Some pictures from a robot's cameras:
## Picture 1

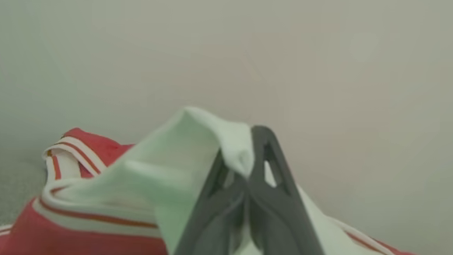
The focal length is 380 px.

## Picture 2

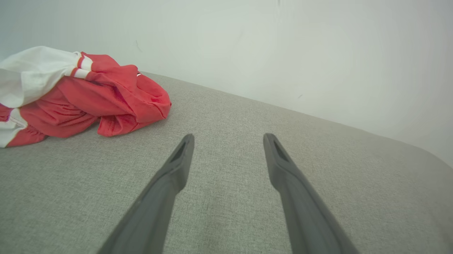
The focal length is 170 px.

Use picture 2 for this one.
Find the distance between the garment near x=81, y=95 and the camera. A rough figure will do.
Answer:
It's 20 cm away.
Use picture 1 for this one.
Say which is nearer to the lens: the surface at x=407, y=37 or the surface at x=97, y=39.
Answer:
The surface at x=97, y=39 sits closer.
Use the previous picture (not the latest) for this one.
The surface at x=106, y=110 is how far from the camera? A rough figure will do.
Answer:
Approximately 38 cm.
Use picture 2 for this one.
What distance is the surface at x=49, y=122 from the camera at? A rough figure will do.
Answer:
19 cm or so.
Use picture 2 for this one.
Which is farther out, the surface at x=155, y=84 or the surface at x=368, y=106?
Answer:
The surface at x=368, y=106 is the more distant one.
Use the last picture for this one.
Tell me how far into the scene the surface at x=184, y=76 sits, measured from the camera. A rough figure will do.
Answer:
I'd say 61 cm.
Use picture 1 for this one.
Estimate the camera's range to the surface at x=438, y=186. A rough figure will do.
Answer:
Somewhere near 58 cm.
